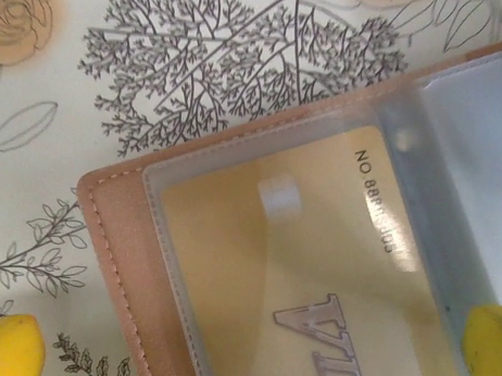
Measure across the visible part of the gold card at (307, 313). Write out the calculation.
Actual size: about 5.6 cm
Opposite edges: (202, 345), (426, 278)
Size in pixels = sqrt((426 - 202)^2 + (345 - 278)^2) = 234 px
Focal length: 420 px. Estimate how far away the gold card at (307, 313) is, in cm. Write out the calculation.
Depth = focal length * actual size / size in pixels = 420 * 5.6 / 234 = 10.1 cm
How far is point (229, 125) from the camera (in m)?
0.112
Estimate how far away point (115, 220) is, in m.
0.109
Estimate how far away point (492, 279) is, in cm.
10.1
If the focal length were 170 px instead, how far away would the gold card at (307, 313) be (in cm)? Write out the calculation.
Depth = focal length * actual size / size in pixels = 170 * 5.6 / 234 = 4.1 cm
